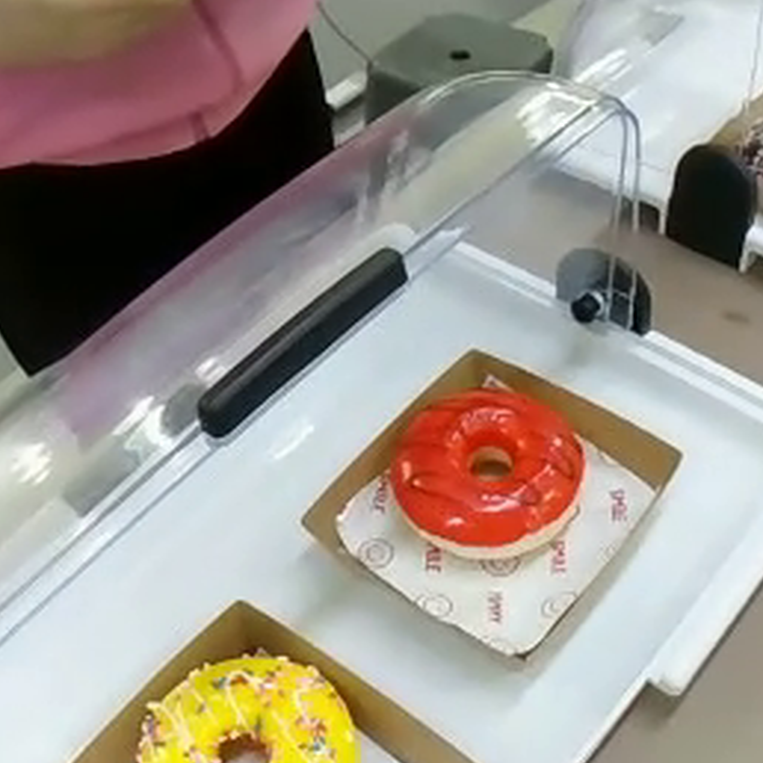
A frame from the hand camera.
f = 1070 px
**Question:** If the arm must grab whichever item is horizontally nearer the right edge of the image, which does it take, the red-iced donut at <489, 462> or the yellow donut at <279, 705>?
A. the red-iced donut
B. the yellow donut
**Answer:** A

**Question:** If this photo were flipped horizontally, which side of the yellow donut at <279, 705> would the red-iced donut at <489, 462> appear on, right or left?
A. right
B. left
**Answer:** B

